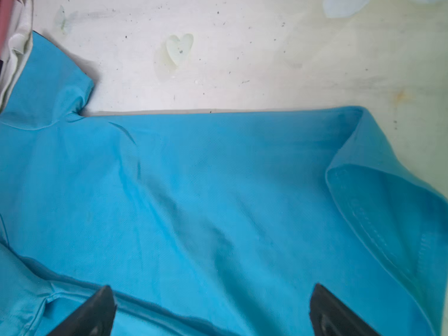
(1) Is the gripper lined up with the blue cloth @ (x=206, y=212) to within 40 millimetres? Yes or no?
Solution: Yes
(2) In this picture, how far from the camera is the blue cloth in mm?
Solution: 195
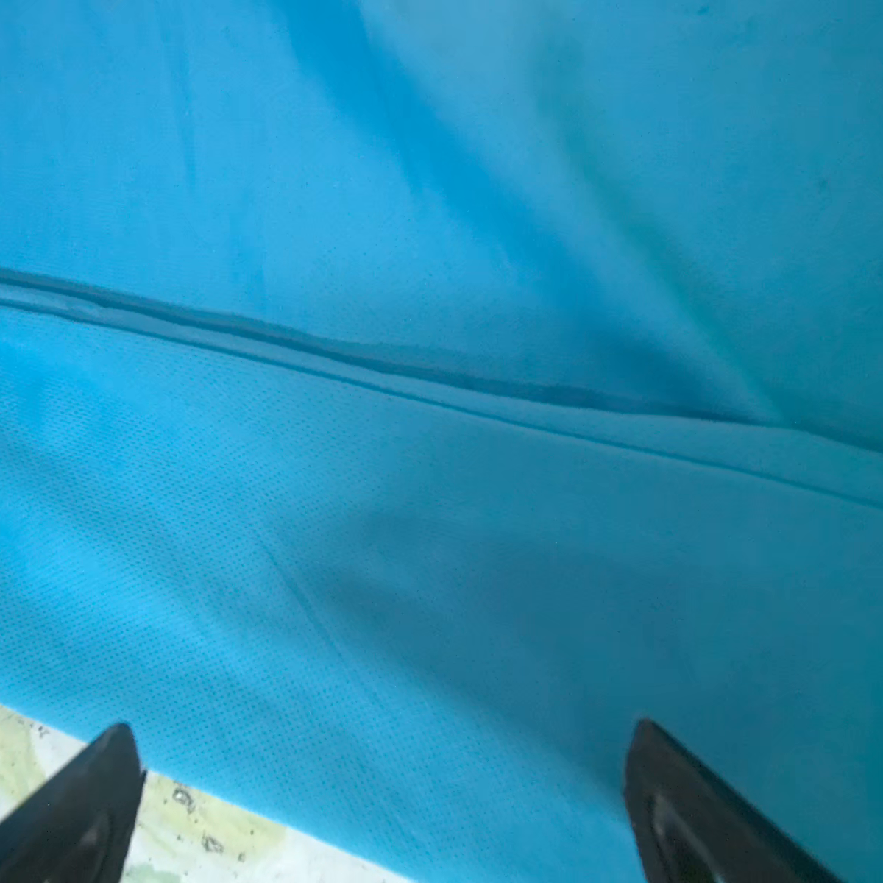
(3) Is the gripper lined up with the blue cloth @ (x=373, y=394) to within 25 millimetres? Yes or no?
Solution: No
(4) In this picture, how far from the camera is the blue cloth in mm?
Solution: 125
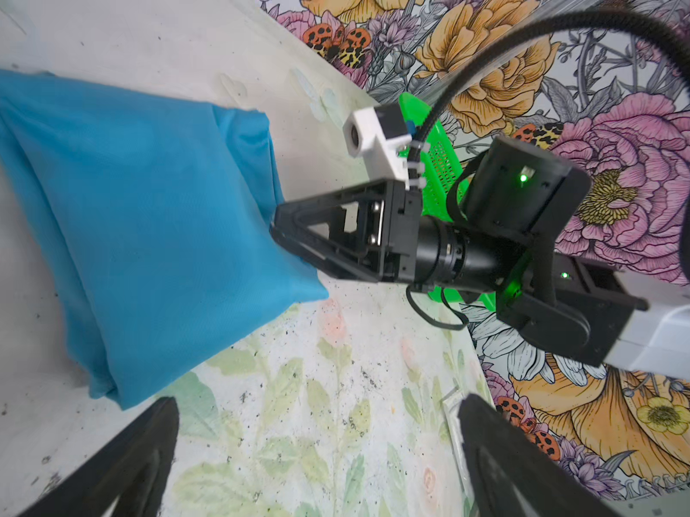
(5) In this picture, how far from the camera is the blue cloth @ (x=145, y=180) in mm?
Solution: 190
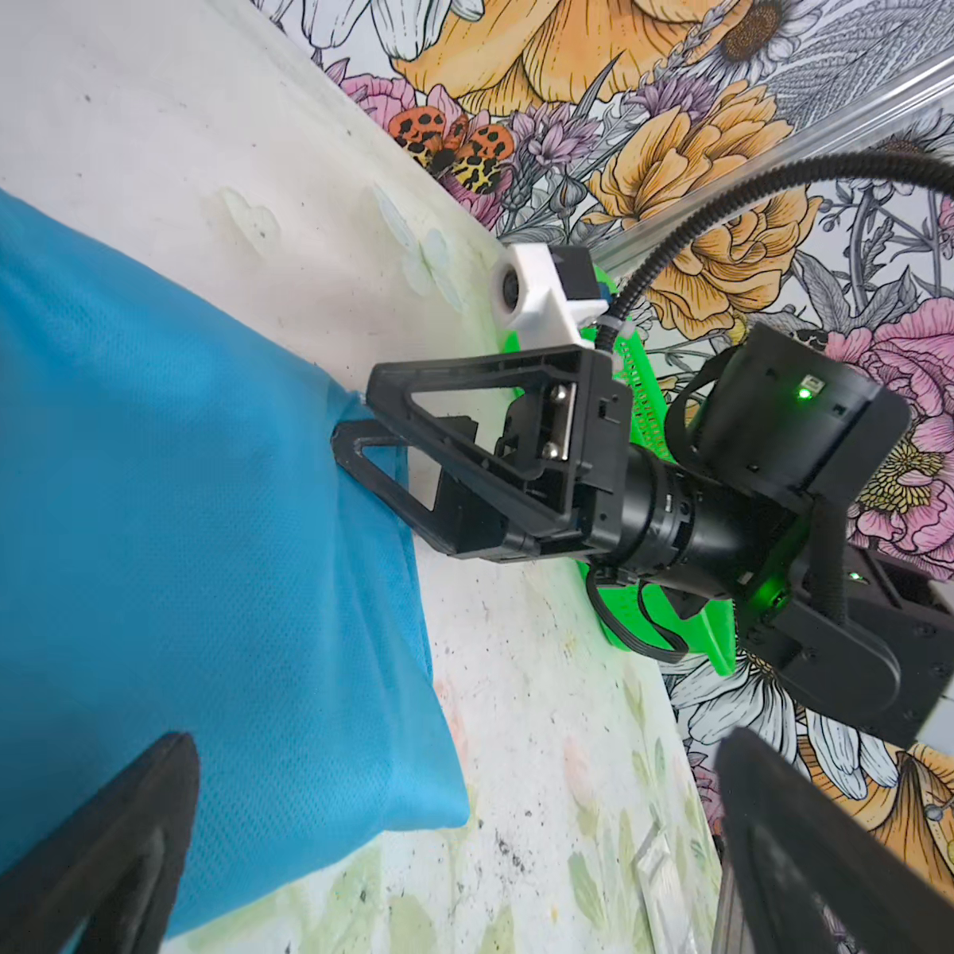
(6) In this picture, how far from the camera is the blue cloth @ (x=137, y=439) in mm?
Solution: 159
